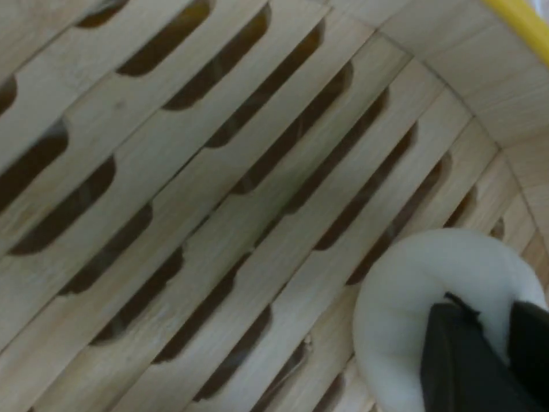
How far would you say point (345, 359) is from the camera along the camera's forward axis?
0.479ft

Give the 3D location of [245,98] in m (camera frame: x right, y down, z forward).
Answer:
(-0.008, -0.030, 0.145)

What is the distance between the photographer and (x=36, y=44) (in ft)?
0.417

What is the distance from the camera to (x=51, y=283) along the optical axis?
0.403 ft

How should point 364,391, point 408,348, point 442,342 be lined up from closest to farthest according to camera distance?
point 442,342, point 408,348, point 364,391

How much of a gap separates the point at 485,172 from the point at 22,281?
13.6 centimetres

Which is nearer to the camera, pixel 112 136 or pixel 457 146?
pixel 112 136

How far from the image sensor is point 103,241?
128 millimetres

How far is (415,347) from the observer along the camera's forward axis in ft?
0.402

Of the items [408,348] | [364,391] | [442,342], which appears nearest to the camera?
[442,342]

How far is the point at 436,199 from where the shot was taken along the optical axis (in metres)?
0.162

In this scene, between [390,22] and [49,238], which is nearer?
[49,238]

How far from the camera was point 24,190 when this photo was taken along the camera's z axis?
12.4 cm

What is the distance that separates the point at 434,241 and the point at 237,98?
0.065 metres

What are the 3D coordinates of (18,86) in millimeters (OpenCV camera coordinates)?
(-61, -28, 125)

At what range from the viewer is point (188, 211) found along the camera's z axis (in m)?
0.137

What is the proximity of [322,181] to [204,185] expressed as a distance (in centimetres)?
3.5

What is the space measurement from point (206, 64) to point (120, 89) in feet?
0.080

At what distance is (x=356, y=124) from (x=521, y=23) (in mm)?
50

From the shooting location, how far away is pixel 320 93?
0.503 feet

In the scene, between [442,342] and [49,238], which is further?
[49,238]

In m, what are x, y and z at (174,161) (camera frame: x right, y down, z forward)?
(-0.026, -0.012, 0.137)

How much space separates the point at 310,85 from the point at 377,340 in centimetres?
7.4
